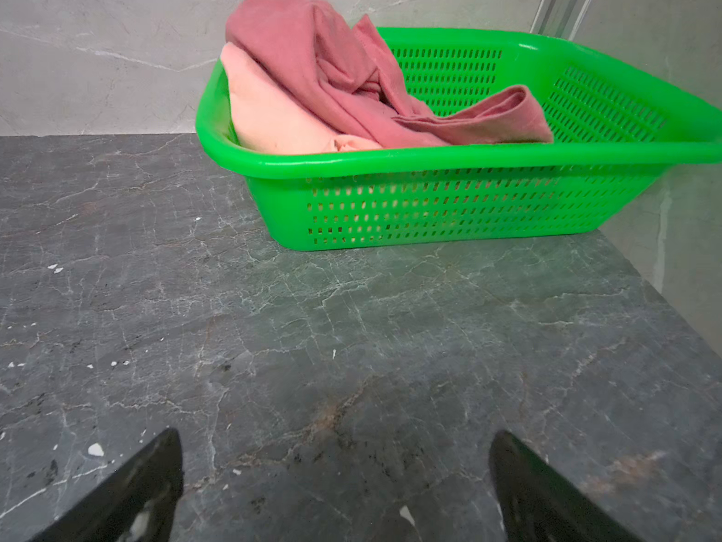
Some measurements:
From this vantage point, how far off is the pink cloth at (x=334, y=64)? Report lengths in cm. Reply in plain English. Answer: The pink cloth at (x=334, y=64) sits 23.3 centimeters from the camera.
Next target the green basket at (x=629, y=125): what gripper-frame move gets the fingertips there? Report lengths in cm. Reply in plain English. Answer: The arm brings its fingertips to the green basket by translating the gripper 26.7 centimeters to the right, 6.7 centimeters up and 23.9 centimeters forward.
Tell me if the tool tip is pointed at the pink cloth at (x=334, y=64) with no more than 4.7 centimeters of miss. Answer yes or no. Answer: No.
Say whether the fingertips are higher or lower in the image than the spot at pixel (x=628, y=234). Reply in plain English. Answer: The fingertips are lower in the image.
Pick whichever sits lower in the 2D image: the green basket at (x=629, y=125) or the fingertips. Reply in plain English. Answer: The fingertips are lower in the 2D image.
